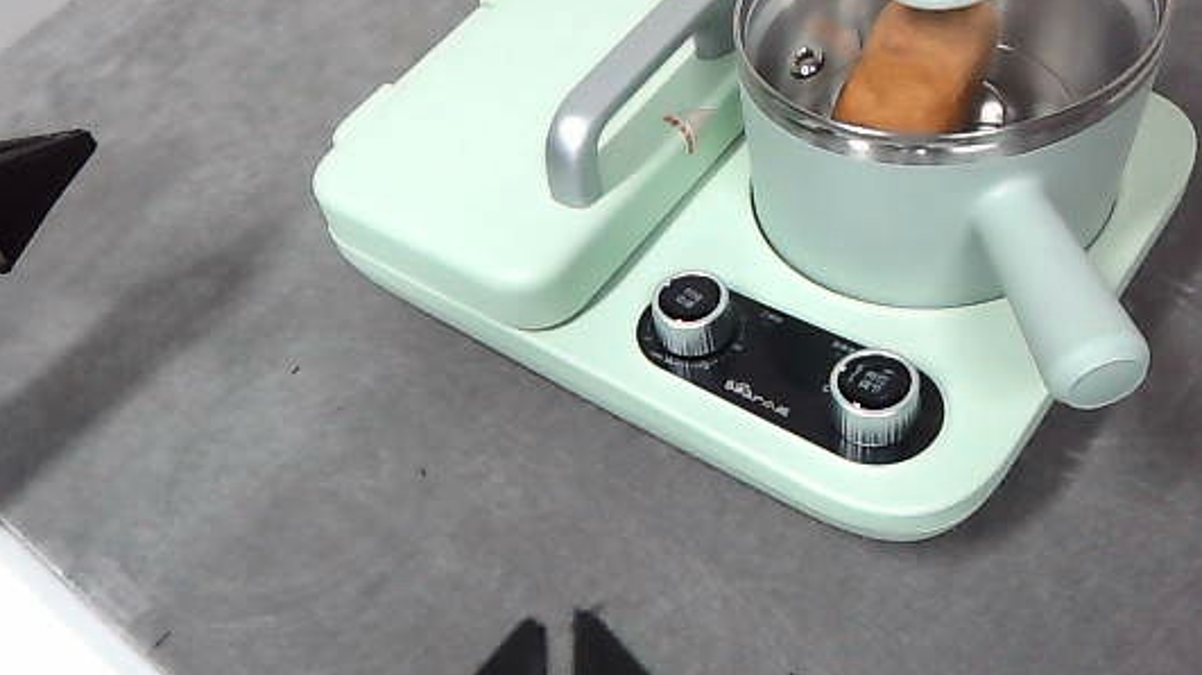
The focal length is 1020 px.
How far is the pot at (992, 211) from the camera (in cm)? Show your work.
Physical span ≈ 14.1 cm
Edge pixels: (745, 126), (1129, 151)
Span in pixels = √((1129 - 745)² + (151 - 126)²) = 385 px
Distance from the camera = focal length × physical span / span in pixels = 1020 × 14.1 / 385 = 37.4 cm
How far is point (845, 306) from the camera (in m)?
0.43
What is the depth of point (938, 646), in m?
0.40
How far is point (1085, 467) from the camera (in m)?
0.42
